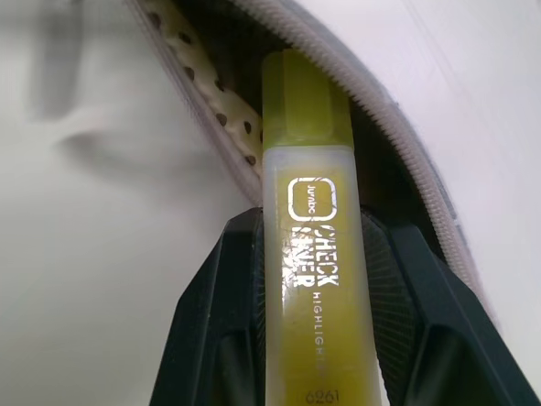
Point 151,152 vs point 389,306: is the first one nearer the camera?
No
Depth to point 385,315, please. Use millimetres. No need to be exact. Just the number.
72
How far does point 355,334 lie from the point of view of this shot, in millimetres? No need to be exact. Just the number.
74
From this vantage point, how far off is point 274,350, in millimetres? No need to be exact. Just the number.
74
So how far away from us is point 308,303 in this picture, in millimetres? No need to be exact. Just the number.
76
